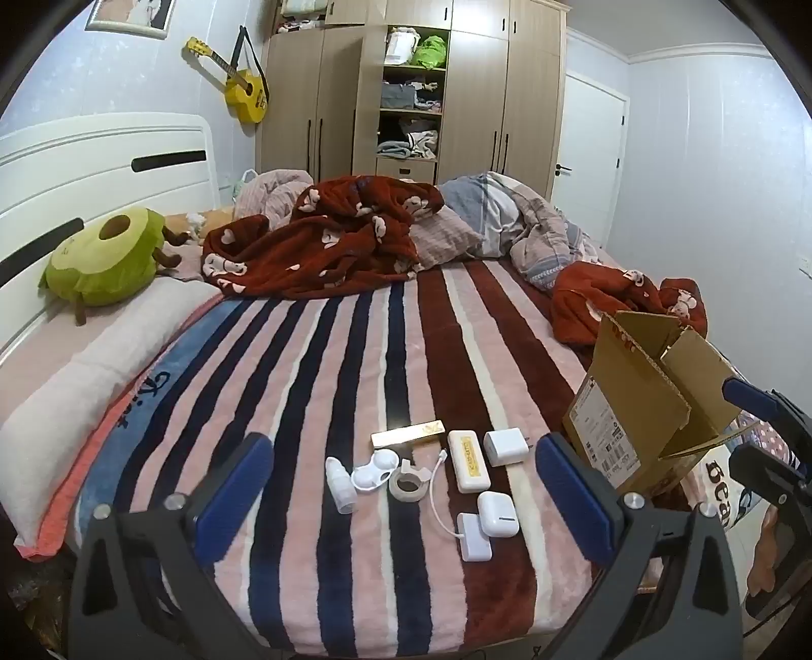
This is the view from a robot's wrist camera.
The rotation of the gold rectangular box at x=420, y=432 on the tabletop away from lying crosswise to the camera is 17 deg.
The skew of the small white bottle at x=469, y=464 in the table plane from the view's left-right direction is 85 deg.
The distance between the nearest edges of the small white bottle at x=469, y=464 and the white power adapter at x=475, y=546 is 1.3 inches.
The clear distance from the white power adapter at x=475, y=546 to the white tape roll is 1.7 inches.
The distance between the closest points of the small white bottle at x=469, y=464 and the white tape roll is 1.3 inches.
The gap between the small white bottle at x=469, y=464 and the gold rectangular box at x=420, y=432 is 0.4 inches.
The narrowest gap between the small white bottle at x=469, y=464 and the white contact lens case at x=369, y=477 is 2.4 inches.
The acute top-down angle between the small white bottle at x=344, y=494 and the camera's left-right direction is 63 deg.
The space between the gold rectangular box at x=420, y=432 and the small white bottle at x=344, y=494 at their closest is 1.9 inches.
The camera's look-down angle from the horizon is 31 deg.
